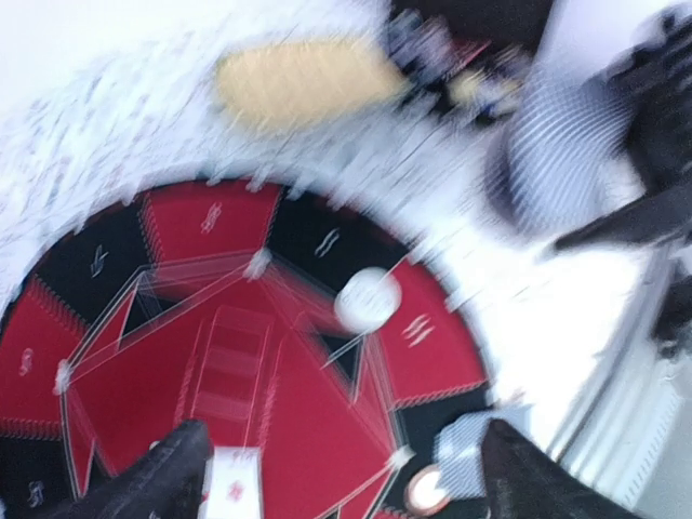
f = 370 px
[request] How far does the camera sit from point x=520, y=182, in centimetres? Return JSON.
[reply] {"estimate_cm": 11.9}
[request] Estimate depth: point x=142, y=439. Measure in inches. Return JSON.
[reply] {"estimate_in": 9.2}
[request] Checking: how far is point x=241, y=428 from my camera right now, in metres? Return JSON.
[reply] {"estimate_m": 0.256}
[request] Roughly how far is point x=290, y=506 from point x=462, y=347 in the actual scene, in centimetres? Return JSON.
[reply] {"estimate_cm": 20.4}
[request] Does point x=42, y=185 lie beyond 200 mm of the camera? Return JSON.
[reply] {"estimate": true}
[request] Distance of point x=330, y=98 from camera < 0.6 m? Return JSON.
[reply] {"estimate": true}
